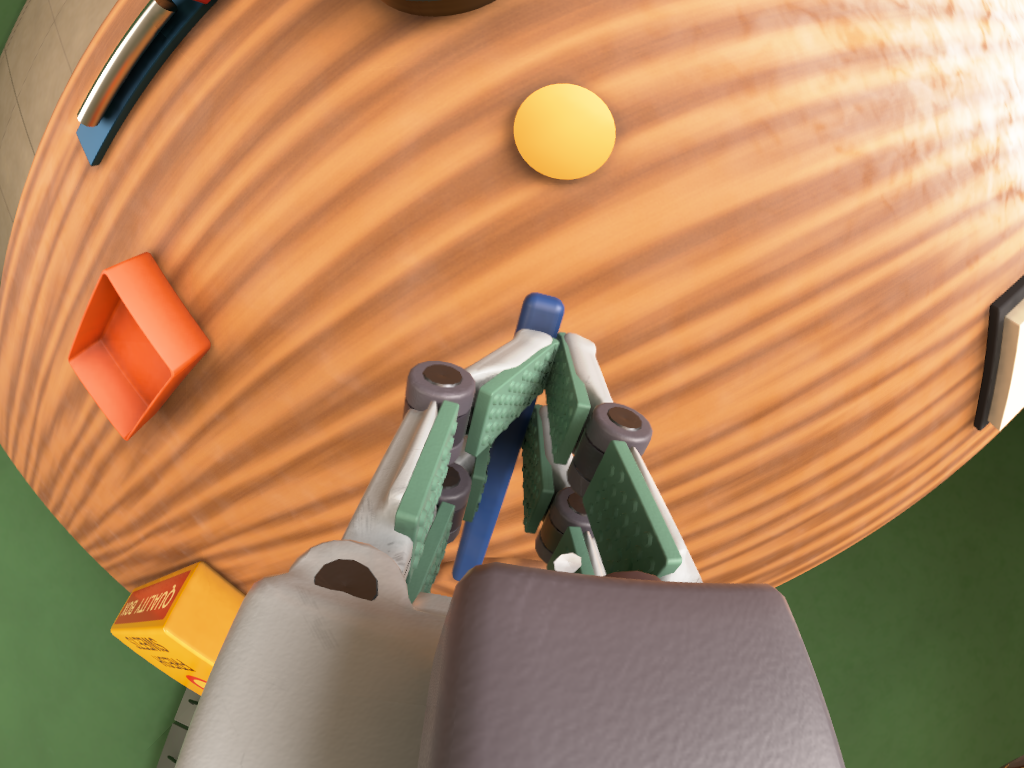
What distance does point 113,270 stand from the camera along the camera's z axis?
207 millimetres

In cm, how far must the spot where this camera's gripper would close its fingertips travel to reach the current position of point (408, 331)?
17.3

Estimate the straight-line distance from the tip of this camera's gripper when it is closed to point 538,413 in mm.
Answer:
14

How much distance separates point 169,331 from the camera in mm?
249

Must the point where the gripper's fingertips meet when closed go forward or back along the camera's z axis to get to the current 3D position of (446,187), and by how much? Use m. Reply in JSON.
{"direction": "forward", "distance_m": 0.100}

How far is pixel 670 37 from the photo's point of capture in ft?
0.589

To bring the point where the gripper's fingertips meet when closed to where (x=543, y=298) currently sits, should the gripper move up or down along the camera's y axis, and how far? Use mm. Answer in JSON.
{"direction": "up", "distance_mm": 37}

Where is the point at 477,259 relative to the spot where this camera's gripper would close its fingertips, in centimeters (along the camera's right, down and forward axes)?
(-2.5, -9.0, 12.3)

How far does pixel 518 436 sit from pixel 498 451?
11mm

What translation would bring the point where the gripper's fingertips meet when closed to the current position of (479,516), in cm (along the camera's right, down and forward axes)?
(-1.7, 4.9, 4.2)

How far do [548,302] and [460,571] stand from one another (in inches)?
5.77

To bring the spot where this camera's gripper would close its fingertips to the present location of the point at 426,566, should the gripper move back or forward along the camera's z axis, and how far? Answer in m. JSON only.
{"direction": "back", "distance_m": 0.052}

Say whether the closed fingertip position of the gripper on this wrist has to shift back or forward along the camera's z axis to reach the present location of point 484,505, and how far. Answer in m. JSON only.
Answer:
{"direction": "forward", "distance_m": 0.038}

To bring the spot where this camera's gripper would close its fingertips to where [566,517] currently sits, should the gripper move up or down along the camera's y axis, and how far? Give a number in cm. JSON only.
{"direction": "down", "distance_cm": 2.6}

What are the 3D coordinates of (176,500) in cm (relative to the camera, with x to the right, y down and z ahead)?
(-43.7, 15.2, 40.2)

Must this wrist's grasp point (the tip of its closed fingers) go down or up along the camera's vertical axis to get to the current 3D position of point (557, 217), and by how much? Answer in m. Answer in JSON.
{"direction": "up", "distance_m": 0.114}

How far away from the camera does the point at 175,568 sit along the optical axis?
50.1 centimetres

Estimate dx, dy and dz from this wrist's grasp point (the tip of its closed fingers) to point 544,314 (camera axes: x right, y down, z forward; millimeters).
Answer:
(8, -32, -4)

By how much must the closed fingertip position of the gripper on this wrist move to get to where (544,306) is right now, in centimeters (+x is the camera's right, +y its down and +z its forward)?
(0.8, -3.5, -0.5)
